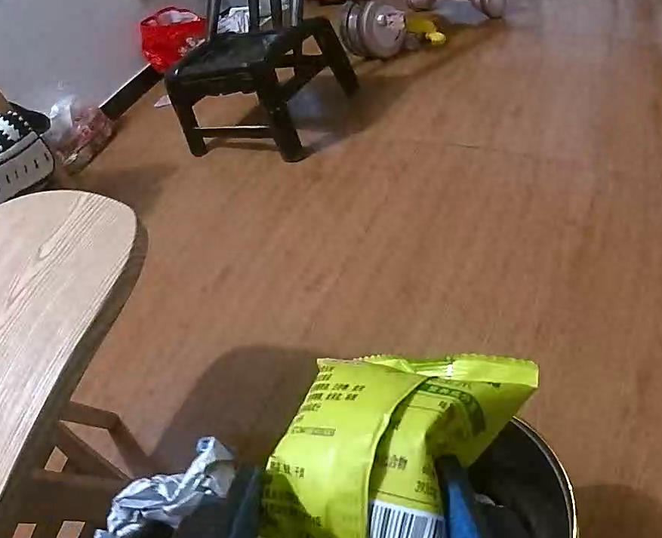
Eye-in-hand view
Out of the surface at (192, 32) and the surface at (78, 254), closest to the camera is the surface at (78, 254).
The scene depth at the surface at (284, 121) is 1.112 m.
The picture puts the surface at (340, 259) at a depth of 0.889 m.
The surface at (571, 179) appears at a camera distance of 0.859 m.
Looking at the surface at (289, 239) and the surface at (127, 33), the one further back is the surface at (127, 33).
